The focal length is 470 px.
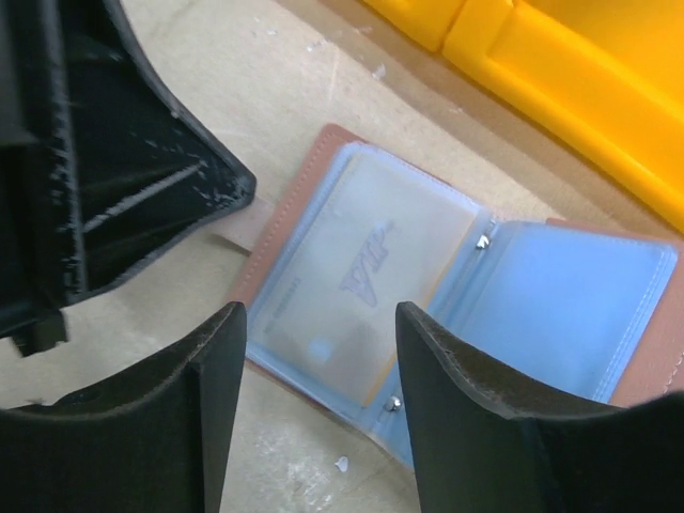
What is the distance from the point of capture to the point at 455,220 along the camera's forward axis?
0.588 ft

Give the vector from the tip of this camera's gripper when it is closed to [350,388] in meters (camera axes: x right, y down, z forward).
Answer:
(0.010, 0.032, 0.027)

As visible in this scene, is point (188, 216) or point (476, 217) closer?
point (188, 216)

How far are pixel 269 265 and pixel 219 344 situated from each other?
0.269ft

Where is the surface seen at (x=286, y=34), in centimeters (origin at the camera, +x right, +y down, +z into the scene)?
(-2.5, -10.0, 20.9)

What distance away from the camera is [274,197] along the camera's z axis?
19.8cm

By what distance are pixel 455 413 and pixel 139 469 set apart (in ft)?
0.17

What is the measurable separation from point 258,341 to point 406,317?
7.4 centimetres

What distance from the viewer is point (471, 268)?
0.18 meters

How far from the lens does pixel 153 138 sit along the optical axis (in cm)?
12.9

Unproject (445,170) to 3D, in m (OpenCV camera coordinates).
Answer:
(0.043, -0.036, 0.195)

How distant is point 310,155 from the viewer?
19.4 centimetres

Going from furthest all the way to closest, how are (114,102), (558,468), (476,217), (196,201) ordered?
(476,217) > (196,201) > (114,102) > (558,468)

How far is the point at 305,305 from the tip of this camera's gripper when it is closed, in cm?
3.3

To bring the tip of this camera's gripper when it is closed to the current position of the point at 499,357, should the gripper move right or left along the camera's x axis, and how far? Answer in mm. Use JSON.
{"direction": "right", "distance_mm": 59}

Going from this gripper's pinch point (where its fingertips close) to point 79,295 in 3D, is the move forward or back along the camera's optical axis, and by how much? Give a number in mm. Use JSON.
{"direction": "back", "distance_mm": 32}

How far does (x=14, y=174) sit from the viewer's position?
3.57 inches

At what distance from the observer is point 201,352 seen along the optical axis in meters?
0.10

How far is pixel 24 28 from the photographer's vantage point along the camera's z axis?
0.07 meters

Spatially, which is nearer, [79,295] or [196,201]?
[79,295]

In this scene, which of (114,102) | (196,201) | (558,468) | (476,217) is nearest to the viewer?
(558,468)

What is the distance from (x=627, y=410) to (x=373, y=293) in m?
0.14

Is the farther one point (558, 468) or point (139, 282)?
point (139, 282)

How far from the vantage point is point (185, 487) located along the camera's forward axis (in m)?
0.08

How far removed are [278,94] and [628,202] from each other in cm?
15.2

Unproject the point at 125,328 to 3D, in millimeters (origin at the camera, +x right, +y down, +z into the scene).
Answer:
(-93, 31, 195)

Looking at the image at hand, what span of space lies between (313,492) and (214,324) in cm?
10.0
